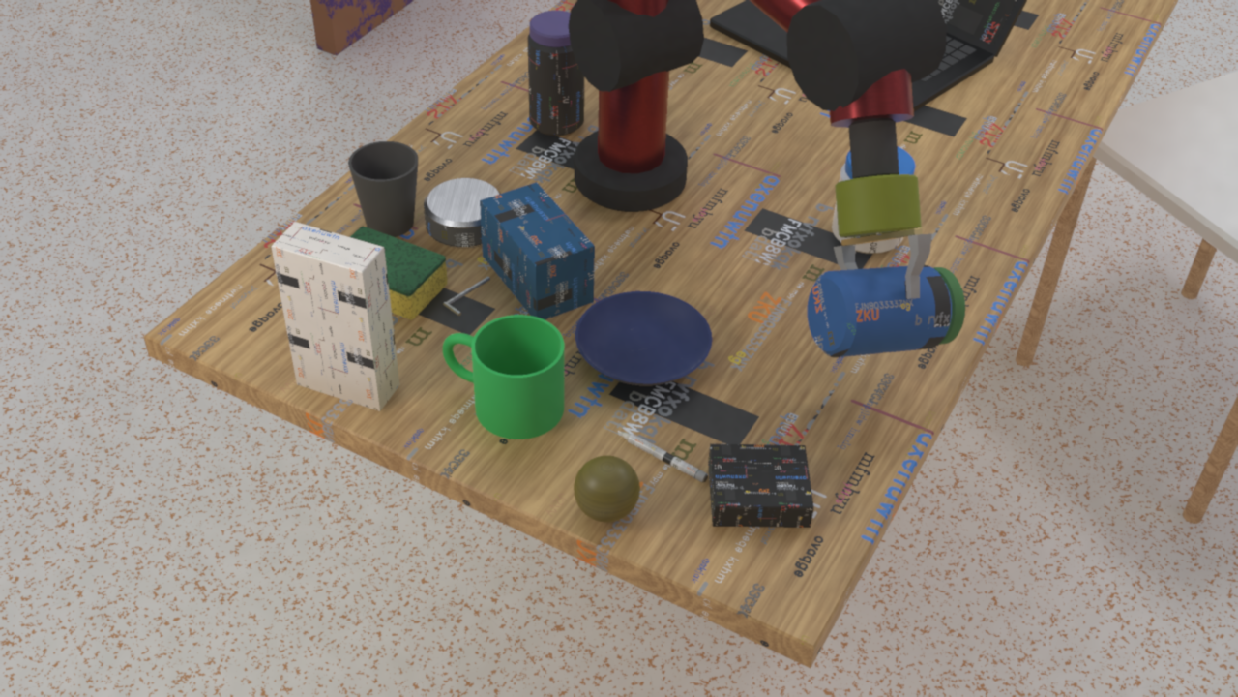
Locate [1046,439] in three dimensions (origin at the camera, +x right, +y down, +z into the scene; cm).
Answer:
(67.3, 14.4, 216.8)

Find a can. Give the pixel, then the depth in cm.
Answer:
(456, 211), 144.0 cm

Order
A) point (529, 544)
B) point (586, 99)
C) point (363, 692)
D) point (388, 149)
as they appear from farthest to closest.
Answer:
point (529, 544), point (363, 692), point (586, 99), point (388, 149)

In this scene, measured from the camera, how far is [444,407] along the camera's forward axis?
1.28 meters

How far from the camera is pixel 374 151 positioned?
4.759 feet

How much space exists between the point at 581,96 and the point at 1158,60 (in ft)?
6.31

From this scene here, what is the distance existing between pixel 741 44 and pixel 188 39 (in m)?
1.66

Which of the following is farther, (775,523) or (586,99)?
(586,99)

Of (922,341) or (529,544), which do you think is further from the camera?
(529,544)

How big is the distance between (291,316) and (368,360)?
0.263 ft

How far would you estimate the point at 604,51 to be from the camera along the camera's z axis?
1384 millimetres

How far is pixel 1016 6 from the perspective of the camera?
1.73 m

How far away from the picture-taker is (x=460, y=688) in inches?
71.19

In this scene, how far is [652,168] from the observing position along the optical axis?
150.3 centimetres

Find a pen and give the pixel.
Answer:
(665, 457)

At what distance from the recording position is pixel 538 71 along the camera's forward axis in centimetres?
155.0

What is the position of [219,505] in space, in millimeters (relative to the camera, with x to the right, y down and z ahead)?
(-589, 231, 2026)

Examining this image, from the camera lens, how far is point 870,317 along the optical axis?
3.891 feet

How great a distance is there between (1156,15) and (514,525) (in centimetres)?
120.5
